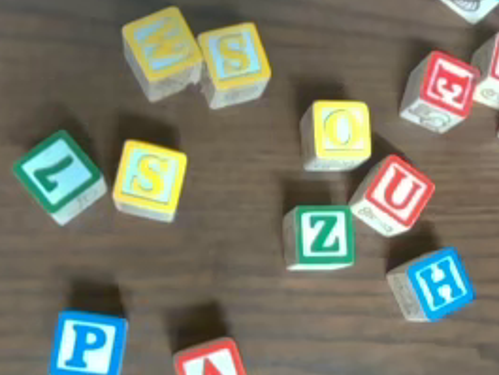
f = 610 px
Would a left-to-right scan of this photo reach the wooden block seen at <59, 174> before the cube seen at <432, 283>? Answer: Yes.
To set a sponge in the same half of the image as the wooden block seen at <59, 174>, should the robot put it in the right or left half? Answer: Left.
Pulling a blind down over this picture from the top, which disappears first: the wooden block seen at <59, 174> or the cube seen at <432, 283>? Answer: The wooden block.
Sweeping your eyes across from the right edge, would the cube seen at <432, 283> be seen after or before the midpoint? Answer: Before.
